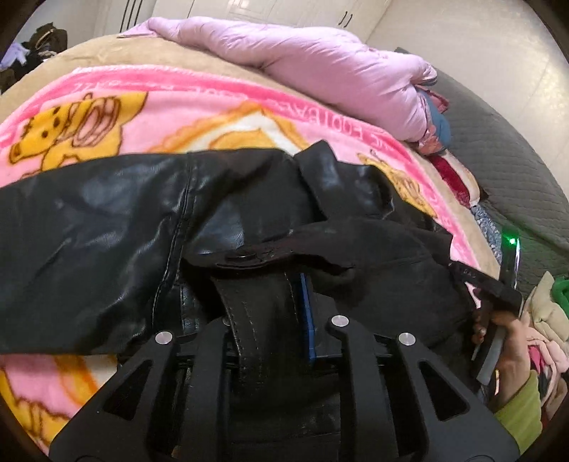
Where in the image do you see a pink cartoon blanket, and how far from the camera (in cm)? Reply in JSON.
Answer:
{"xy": [177, 99], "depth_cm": 26.4}

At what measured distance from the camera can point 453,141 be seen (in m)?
1.01

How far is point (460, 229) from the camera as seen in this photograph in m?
0.46

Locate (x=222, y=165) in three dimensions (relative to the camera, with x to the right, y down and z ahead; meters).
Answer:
(-0.053, -0.052, 0.177)

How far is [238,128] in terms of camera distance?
0.29 metres

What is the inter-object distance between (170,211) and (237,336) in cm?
10.2

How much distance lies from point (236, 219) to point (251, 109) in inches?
10.27

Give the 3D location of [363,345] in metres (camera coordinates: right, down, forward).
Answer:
(0.028, 0.042, 0.065)

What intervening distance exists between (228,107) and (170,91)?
103 millimetres

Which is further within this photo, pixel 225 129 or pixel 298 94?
pixel 298 94

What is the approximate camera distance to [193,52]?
589 millimetres

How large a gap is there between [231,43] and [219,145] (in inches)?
25.40

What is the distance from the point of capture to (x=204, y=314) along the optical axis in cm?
12.0

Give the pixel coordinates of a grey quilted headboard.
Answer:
[515, 160]

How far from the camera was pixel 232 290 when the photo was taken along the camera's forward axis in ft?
0.32

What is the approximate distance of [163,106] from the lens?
246mm

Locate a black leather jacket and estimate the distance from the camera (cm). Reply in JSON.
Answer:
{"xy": [106, 227], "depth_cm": 11.6}

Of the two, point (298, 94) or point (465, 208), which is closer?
point (298, 94)

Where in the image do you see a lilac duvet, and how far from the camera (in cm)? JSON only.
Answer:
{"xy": [320, 71], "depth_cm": 55.1}

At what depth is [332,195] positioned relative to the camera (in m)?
0.24

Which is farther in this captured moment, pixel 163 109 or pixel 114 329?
pixel 163 109
